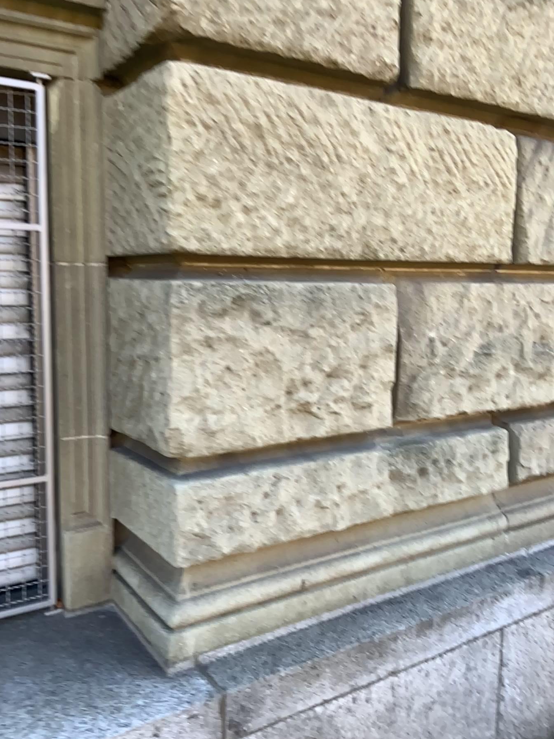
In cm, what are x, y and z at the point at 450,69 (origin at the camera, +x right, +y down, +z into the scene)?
(54, -94, 204)

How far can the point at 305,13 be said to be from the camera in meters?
1.69

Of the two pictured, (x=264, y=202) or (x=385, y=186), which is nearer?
(x=264, y=202)

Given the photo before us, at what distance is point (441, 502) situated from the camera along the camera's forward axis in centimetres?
229

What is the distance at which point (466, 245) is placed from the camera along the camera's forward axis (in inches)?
86.0

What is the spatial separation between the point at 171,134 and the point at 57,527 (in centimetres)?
118

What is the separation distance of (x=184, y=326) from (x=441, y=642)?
52.7 inches

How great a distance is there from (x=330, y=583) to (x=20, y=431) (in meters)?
1.04

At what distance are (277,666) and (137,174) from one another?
4.29ft

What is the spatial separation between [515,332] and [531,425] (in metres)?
0.37

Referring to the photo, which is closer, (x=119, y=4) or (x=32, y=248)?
(x=119, y=4)

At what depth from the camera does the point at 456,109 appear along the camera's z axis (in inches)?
84.0

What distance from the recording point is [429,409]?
2157 millimetres

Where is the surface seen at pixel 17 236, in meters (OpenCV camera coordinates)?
(-0.73, -0.37, 1.83)

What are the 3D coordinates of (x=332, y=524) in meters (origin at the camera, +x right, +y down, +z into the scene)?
(0.17, 0.47, 2.02)

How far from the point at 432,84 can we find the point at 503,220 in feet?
1.78

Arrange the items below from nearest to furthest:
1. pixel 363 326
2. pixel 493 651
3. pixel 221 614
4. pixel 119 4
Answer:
pixel 119 4
pixel 221 614
pixel 363 326
pixel 493 651

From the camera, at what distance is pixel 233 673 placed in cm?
167

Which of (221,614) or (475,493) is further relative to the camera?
(475,493)

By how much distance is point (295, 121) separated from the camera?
1.72m

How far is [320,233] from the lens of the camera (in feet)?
5.97

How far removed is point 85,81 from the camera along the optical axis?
5.88 ft

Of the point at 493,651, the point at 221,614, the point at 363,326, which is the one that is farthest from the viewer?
the point at 493,651
